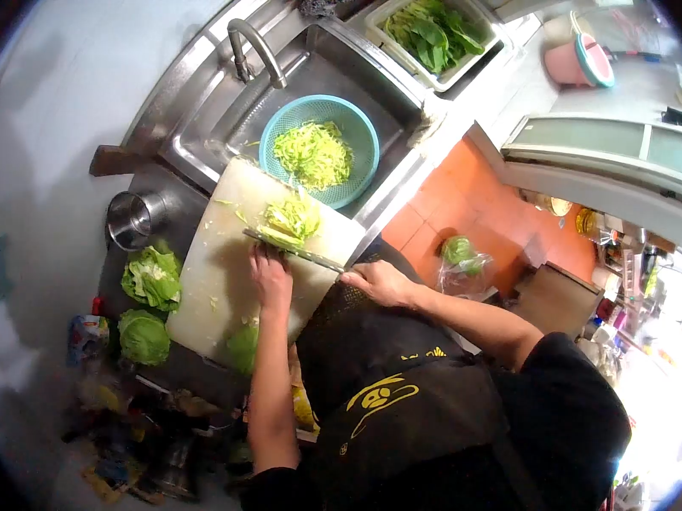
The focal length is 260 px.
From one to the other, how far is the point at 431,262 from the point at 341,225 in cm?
102.0

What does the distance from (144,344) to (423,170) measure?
776 mm

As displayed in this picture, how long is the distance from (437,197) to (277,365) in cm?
126.0

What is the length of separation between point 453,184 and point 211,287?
133.9cm

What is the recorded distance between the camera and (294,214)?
1.725 ft

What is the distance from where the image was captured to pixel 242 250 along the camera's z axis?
21.54 inches

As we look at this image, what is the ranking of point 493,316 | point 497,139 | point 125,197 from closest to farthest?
point 493,316 < point 125,197 < point 497,139

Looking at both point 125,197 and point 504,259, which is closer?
point 125,197

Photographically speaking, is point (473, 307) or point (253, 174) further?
point (253, 174)

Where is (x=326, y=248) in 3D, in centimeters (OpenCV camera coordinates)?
(-3.0, -1.6, 56.6)

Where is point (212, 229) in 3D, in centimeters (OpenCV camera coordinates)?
(-27.5, -5.7, 51.3)

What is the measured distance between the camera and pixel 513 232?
1.576m

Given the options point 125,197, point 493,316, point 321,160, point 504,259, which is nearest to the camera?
point 493,316

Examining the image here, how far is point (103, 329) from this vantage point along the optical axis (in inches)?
17.90

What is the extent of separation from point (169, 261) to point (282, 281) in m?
0.296

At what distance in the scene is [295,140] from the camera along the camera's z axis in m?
0.644

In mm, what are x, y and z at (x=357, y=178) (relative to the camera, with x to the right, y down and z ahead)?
(44, -208, 688)

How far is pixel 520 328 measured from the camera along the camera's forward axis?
0.333 meters

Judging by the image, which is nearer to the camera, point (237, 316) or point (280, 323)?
point (280, 323)

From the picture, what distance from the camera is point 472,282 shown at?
4.721 ft

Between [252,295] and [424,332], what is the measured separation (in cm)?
38.8

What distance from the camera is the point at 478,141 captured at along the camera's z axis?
1.209 m

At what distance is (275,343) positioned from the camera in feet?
1.426
